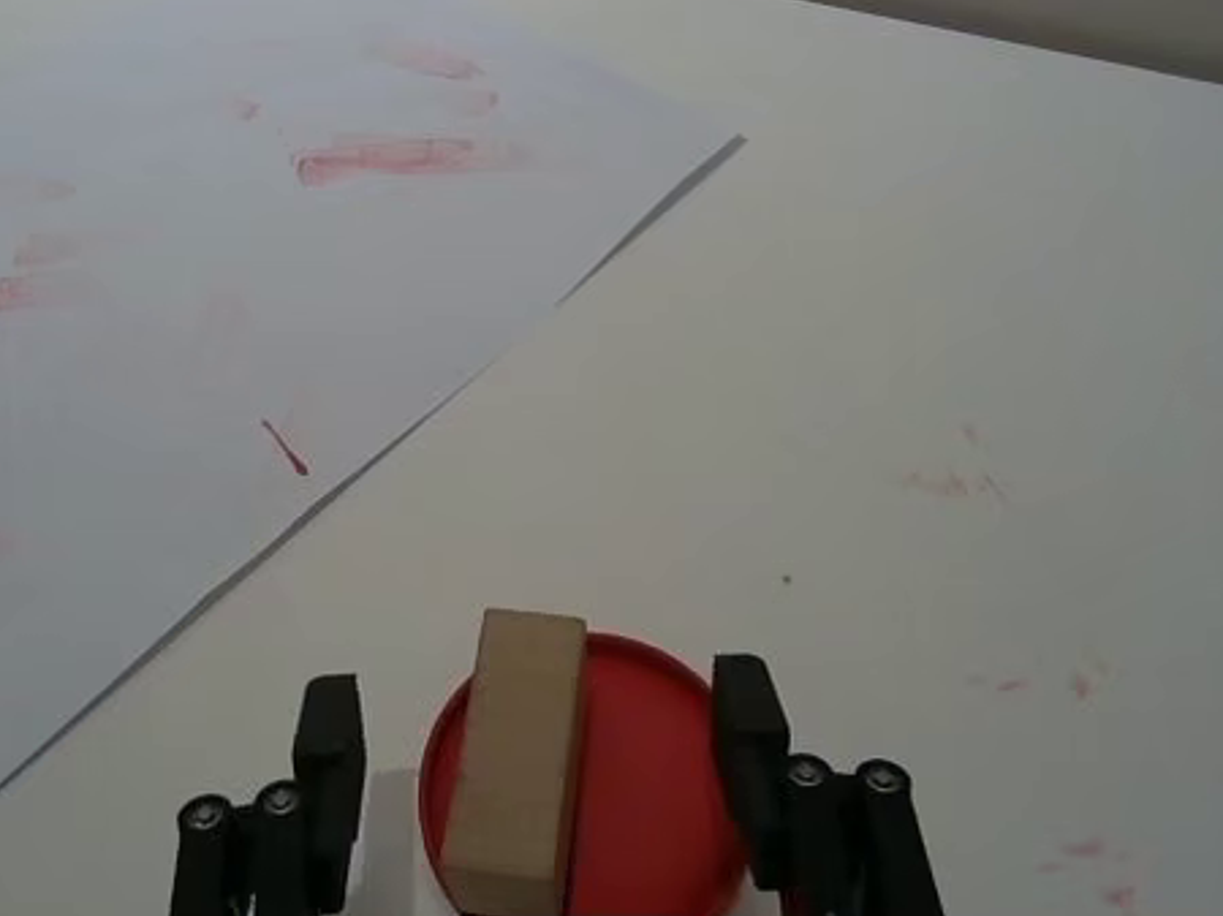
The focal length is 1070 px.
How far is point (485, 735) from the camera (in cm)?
18.2
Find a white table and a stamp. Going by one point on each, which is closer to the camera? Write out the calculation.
White table: at (1004, 485), depth ≈ 25.3 cm
Stamp: at (520, 765), depth ≈ 17.8 cm
Comparison: 17.8 < 25.3
Answer: stamp
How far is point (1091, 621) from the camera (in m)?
0.23
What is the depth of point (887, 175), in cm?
31.9
